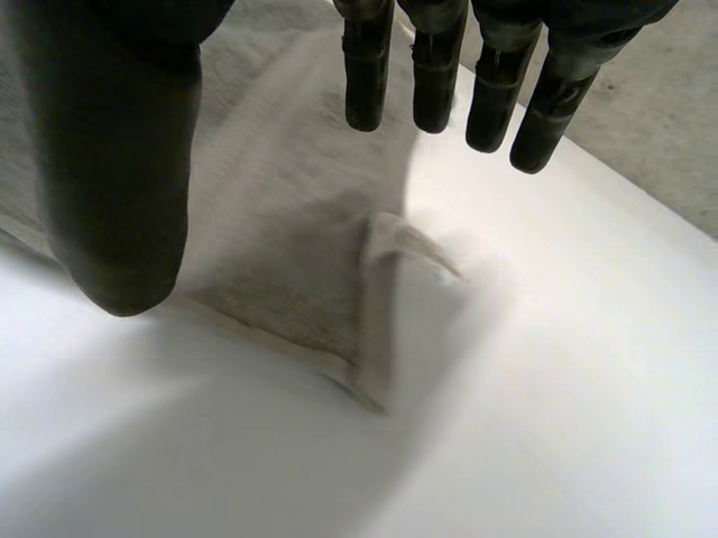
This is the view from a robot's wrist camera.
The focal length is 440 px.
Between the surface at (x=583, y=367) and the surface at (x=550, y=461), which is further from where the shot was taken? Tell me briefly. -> That's the surface at (x=583, y=367).
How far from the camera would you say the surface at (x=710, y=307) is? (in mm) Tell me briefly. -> Around 424 mm.
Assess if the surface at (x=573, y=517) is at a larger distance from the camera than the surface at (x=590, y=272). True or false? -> false
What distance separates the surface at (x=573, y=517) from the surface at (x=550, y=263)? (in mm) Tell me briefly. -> ~200 mm
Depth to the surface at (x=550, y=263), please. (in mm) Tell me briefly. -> 385 mm from the camera.
